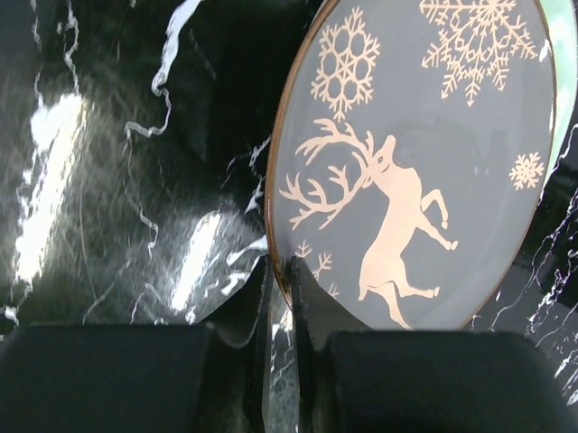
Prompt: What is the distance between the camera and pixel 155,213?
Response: about 7.2 in

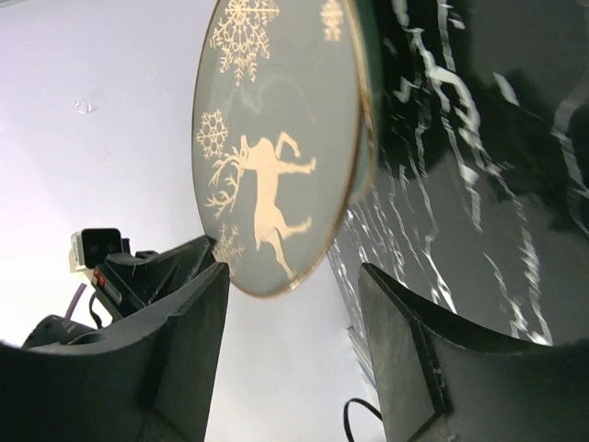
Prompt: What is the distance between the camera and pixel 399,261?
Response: about 10.2 in

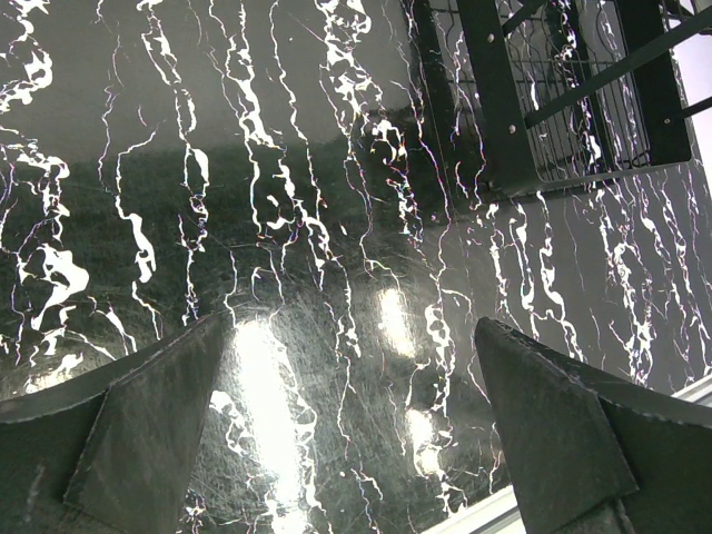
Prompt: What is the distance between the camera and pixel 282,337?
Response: about 14.3 in

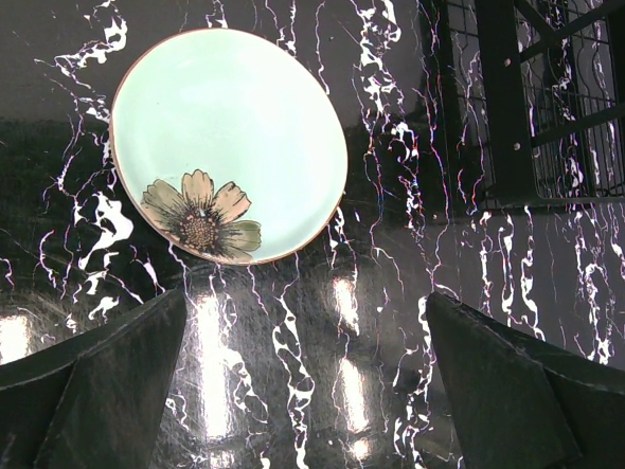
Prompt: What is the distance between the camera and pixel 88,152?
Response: about 12.2 in

